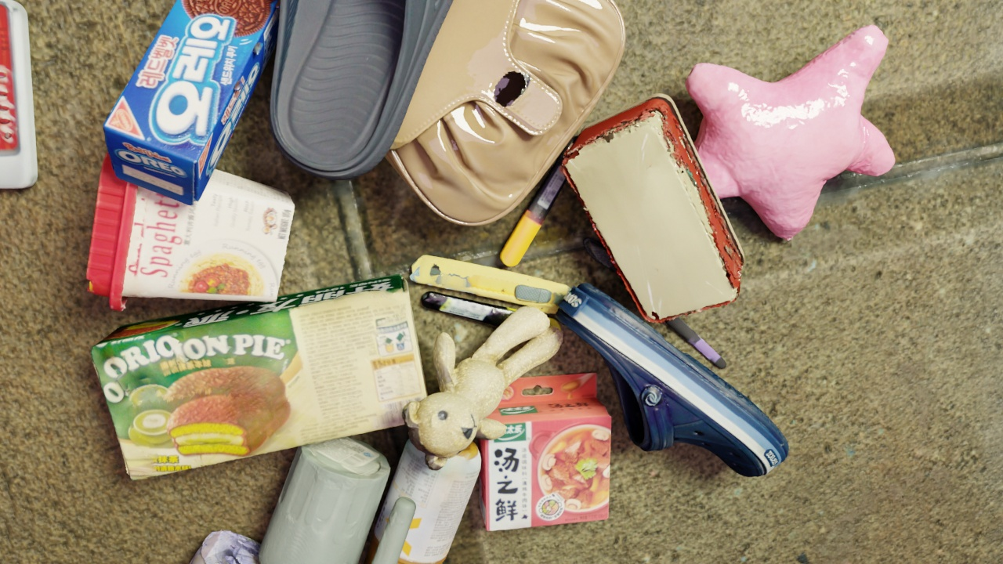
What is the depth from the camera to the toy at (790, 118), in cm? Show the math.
Edges: (685, 87), (888, 41)
Physical size across the view ≈ 17.3 cm
Size in pixels = √((888 - 685)² + (87 - 41)²) = 208 px
Focal length ≈ 720 px
Depth = focal length × physical size / size in pixels = 720 × 17.3 / 208 = 59.9 cm
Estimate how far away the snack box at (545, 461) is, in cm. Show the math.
Edges: (542, 375), (542, 526)
Physical size across the view ≈ 13.4 cm
Size in pixels = 526 - 375 = 151 px
Depth = focal length × physical size / size in pixels = 720 × 13.4 / 151 = 63.9 cm
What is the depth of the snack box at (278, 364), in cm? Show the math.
Edges: (108, 407), (418, 345)
Physical size across the view ≈ 25.5 cm
Size in pixels = √((418 - 108)² + (407 - 345)²) = 316 px
Depth = focal length × physical size / size in pixels = 720 × 25.5 / 316 = 58.1 cm
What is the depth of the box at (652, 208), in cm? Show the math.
Edges: (612, 115), (701, 310)
Physical size across the view ≈ 17.0 cm
Size in pixels = √((701 - 612)² + (310 - 115)²) = 214 px
Depth = focal length × physical size / size in pixels = 720 × 17.0 / 214 = 57.2 cm
